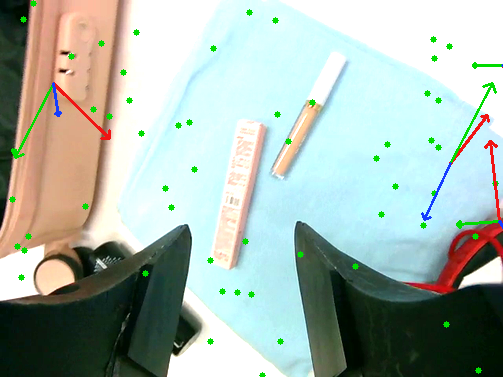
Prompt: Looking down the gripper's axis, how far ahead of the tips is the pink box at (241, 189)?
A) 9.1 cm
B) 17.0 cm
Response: A

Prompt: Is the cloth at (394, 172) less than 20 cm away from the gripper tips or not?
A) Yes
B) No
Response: A

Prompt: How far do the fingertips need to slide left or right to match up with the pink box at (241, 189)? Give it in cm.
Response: 0.5 cm to the left

